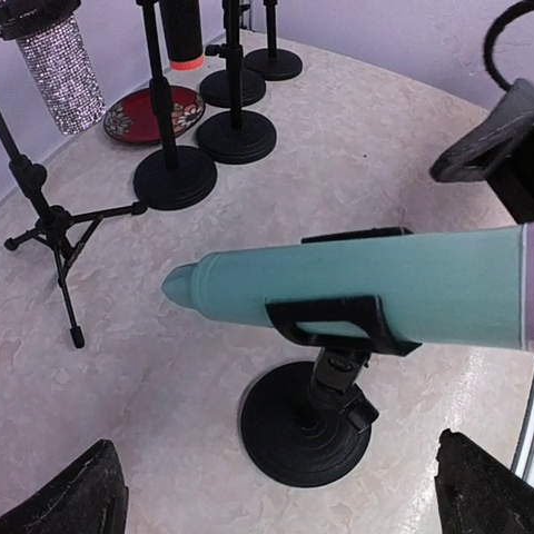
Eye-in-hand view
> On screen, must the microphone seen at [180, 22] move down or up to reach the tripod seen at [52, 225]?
down
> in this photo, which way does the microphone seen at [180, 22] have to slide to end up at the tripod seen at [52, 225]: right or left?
left
